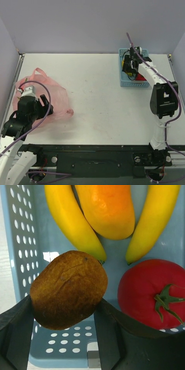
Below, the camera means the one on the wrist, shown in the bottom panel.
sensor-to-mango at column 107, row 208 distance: 7 in.
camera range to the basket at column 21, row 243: 7 in.
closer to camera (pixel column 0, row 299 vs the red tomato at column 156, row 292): The red tomato at column 156, row 292.
